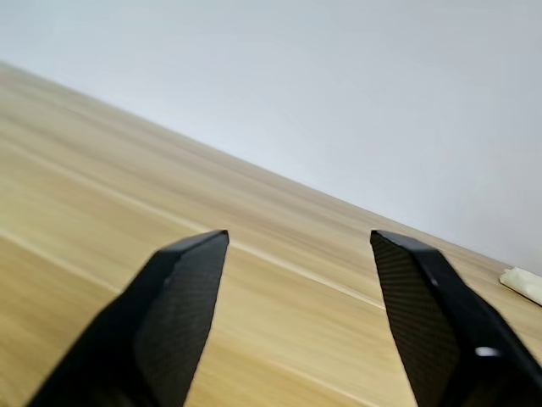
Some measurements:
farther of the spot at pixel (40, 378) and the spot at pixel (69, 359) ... The spot at pixel (40, 378).
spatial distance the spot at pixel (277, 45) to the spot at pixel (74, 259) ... 470 mm.
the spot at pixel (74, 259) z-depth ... 193 mm.
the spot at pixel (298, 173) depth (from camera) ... 563 mm.
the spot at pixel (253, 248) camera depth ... 295 mm.
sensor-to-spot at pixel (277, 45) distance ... 470 mm.
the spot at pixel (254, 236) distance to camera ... 318 mm.
